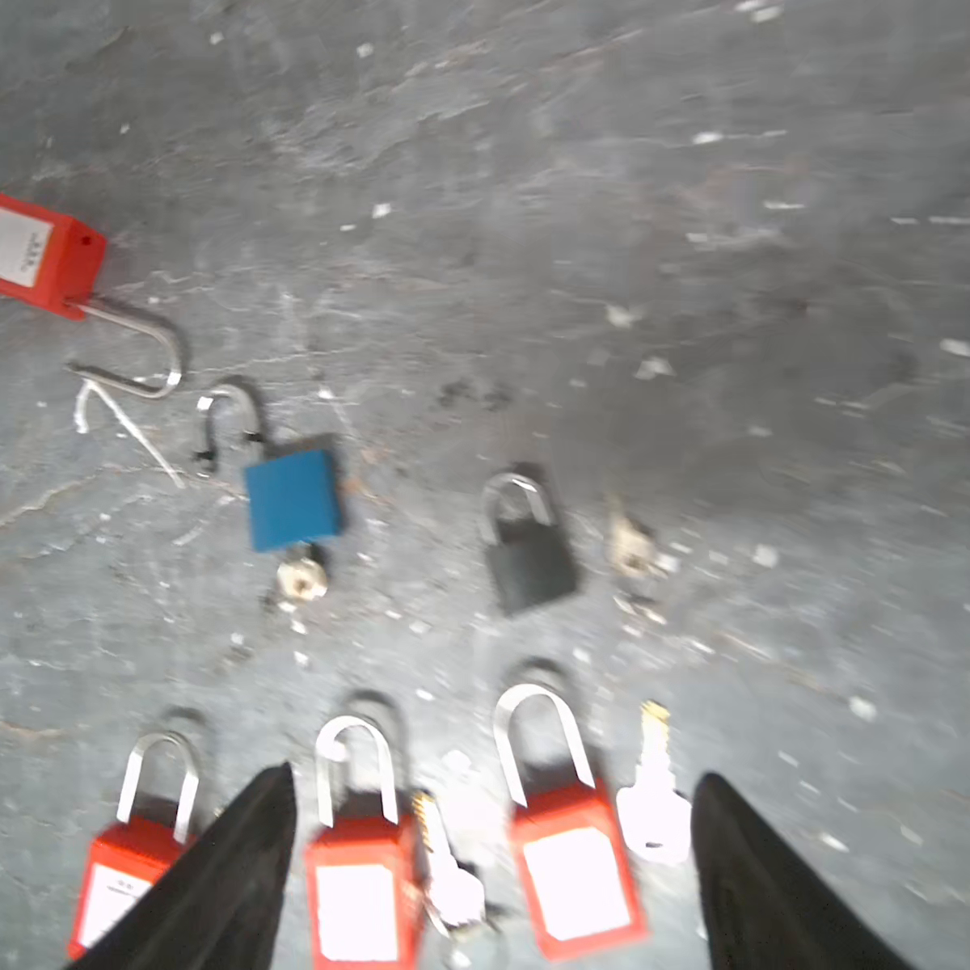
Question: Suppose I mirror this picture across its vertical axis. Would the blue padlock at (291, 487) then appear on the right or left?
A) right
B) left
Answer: A

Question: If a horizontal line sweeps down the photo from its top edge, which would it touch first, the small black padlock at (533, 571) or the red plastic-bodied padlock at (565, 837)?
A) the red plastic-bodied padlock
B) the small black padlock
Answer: B

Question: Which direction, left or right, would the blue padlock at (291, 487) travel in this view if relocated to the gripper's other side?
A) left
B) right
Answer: B

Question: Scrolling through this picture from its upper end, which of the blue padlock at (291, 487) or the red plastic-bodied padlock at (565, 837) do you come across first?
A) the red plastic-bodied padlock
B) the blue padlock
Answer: B

